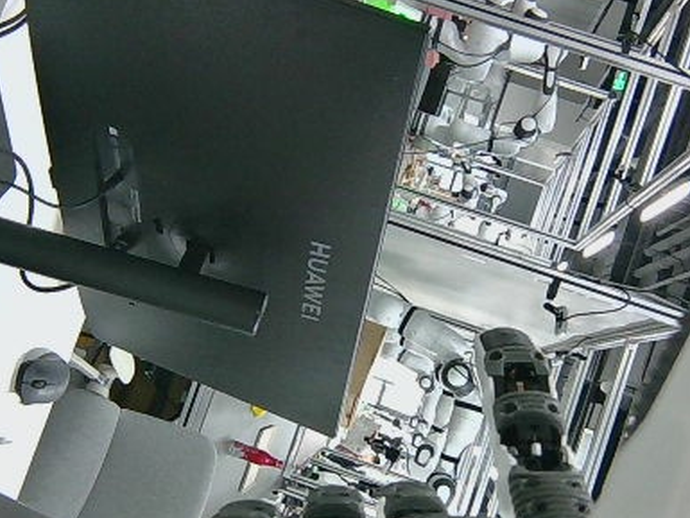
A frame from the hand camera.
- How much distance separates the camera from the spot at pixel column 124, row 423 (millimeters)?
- Around 1884 mm.
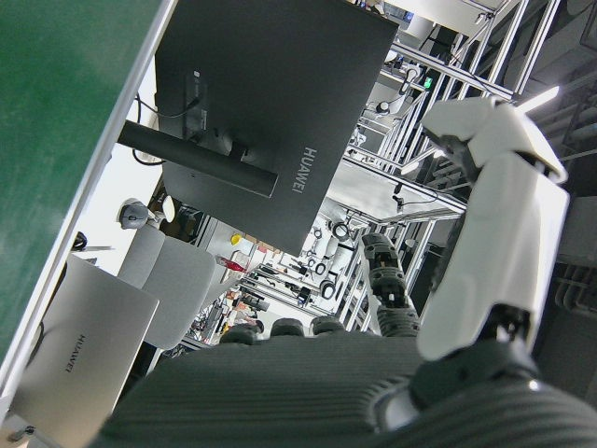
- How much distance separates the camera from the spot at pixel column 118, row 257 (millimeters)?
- Around 1094 mm.
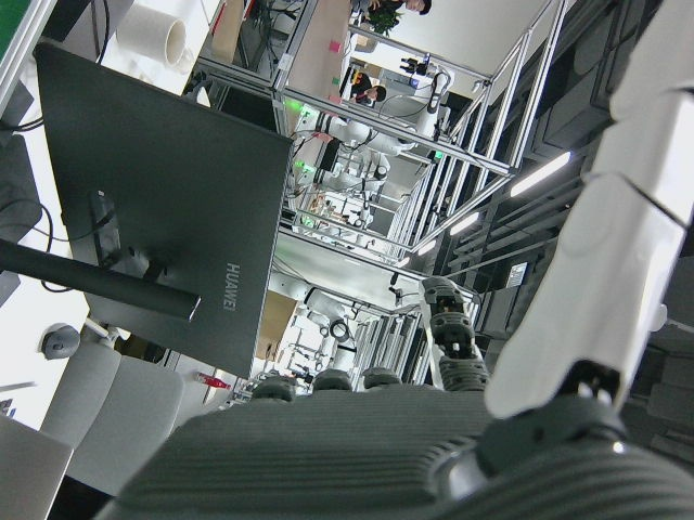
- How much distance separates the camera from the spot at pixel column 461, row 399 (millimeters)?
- Around 107 mm.
